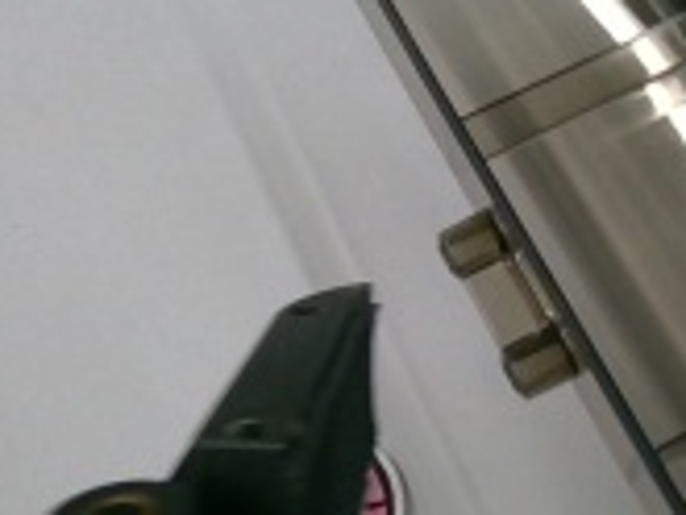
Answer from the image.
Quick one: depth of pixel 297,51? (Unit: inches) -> 11.4
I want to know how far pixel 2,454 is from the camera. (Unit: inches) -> 9.8
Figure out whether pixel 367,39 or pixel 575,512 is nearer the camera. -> pixel 575,512
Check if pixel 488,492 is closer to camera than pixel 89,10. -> Yes
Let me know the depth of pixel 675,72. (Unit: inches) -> 10.3
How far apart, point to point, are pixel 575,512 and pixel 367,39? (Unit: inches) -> 6.2
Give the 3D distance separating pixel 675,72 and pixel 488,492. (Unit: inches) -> 5.4
